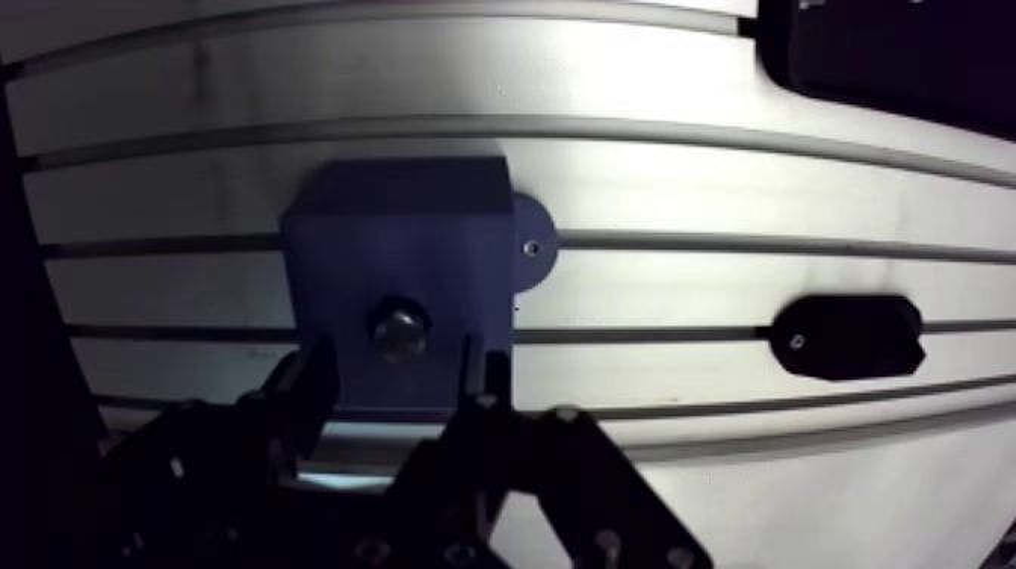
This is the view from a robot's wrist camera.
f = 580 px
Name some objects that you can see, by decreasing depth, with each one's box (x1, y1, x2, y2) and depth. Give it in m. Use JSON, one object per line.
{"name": "black plastic part", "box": [768, 295, 925, 381], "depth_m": 0.260}
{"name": "black plastic part", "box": [741, 0, 1016, 141], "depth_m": 0.208}

